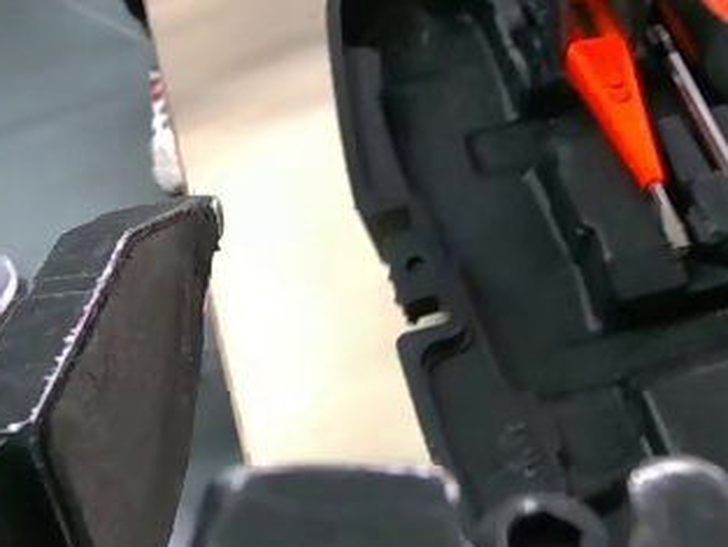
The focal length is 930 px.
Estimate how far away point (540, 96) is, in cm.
27.1
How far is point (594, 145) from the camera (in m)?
0.250
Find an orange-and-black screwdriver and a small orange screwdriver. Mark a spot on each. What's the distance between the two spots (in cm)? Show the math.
Orange-and-black screwdriver: at (719, 31), depth ~ 27.0 cm
Small orange screwdriver: at (601, 59), depth ~ 25.7 cm
Difference in the image plane ~ 3.8 cm
Depth difference = 27.0 - 25.7 = 1.3 cm
Distance = sqrt(difference in the image plane**2 + depth difference**2) = sqrt(3.8**2 + 1.3**2) = 4.0 cm
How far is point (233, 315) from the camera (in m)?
0.242
